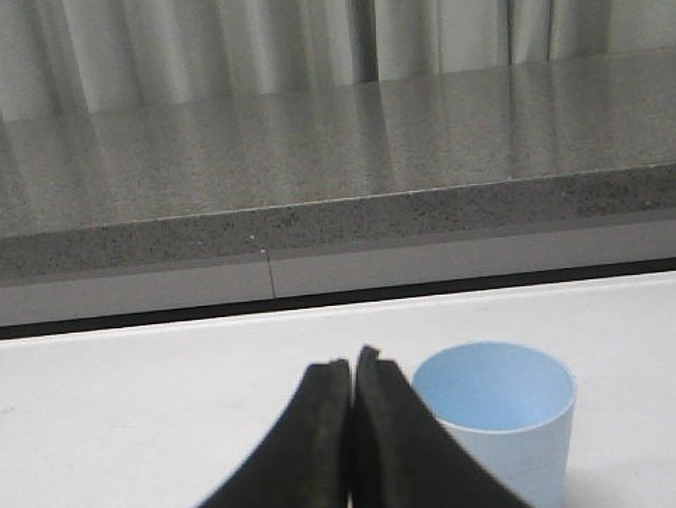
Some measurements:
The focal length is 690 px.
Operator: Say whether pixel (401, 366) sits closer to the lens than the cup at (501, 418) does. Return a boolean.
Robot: false
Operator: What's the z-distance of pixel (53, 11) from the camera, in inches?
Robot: 44.8
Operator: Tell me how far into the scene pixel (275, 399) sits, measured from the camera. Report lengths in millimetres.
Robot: 475
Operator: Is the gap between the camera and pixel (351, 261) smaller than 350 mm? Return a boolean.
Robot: false
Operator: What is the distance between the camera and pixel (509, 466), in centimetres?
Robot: 29.6
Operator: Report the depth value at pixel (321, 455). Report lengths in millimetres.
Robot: 88
